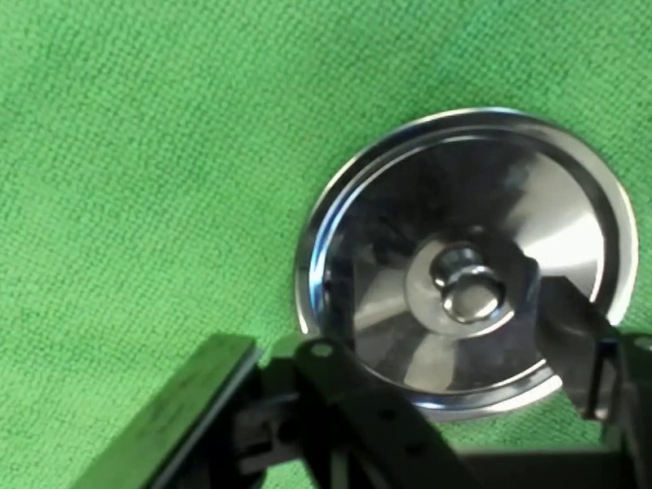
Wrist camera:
How far back from the lens is the spot at 650,343 in cm? Digits only.
=> 12.4
Please report the distance between the lens and the spot at 547,141. Answer in cm. Digits only.
=> 14.9
Give the depth of the spot at 468,120 relative to the camera. Answer in cm. Digits only.
=> 14.9
distance the knob at 472,294 and the spot at 468,120
Answer in cm. Digits only.
=> 4.6
